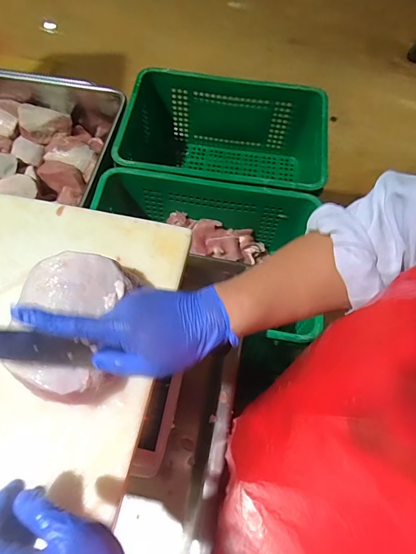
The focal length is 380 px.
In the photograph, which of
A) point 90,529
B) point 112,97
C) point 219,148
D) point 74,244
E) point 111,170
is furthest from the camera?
point 219,148

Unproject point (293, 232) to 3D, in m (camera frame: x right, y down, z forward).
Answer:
(0.228, -0.120, 1.009)

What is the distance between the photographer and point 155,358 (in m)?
0.334

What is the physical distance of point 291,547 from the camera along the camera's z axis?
27.0cm

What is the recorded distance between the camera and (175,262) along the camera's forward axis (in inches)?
18.97

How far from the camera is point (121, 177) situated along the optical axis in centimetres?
91.4

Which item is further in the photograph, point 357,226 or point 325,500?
point 357,226

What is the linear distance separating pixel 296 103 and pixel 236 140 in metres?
0.238

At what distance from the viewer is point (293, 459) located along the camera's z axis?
0.954ft

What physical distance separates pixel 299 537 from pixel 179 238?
35.1 centimetres

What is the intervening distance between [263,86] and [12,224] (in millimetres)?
815

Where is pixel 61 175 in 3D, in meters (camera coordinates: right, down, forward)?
(-0.437, -0.304, 1.121)

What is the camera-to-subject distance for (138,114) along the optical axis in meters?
1.098

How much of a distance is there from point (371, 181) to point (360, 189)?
0.114 metres

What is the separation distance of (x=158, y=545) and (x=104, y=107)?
1126mm

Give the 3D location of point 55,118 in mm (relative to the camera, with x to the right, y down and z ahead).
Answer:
(-458, -478, 1133)

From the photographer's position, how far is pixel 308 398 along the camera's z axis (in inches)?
11.89

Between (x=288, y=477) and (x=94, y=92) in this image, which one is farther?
(x=94, y=92)

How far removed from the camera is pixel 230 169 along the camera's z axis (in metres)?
1.278

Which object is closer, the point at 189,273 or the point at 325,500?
the point at 325,500

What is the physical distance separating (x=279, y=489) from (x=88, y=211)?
1.335 ft

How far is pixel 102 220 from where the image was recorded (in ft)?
1.686

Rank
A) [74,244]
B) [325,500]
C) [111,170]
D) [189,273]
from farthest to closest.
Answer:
[111,170] → [189,273] → [74,244] → [325,500]
